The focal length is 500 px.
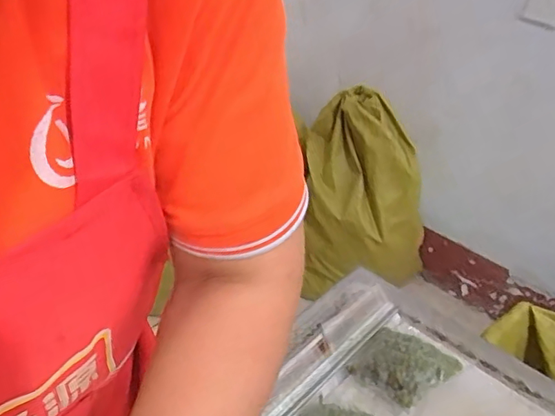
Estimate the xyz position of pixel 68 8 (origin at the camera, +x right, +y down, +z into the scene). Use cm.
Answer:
(-7.1, -6.8, 16.5)

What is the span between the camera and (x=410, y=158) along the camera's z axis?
4.492 feet

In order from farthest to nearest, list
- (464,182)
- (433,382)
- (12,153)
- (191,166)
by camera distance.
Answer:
(464,182) > (433,382) > (191,166) > (12,153)

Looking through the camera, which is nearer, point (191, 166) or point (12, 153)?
point (12, 153)

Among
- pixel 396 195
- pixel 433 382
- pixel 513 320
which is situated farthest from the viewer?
pixel 396 195

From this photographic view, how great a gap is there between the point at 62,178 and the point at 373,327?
0.414 m

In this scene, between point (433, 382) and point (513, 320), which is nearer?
point (433, 382)

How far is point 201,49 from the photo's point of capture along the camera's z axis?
0.206m

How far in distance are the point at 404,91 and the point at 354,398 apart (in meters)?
1.457

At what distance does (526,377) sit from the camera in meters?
0.542

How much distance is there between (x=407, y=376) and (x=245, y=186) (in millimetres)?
305

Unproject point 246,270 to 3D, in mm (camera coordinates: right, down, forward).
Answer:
(-18, 35, 272)

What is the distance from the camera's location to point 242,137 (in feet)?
0.807

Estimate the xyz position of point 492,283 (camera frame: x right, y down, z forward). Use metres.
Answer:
(0.664, 0.246, 1.672)

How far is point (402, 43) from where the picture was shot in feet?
5.649

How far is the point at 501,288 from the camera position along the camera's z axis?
165.8 centimetres

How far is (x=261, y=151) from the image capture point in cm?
25.5

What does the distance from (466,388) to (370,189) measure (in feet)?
3.110

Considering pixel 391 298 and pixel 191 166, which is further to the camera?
pixel 391 298

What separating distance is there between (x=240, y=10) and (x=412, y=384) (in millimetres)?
379

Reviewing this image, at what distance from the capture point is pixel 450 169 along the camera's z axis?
168.3 centimetres

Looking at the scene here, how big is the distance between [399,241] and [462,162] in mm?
384

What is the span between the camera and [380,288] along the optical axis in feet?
1.912
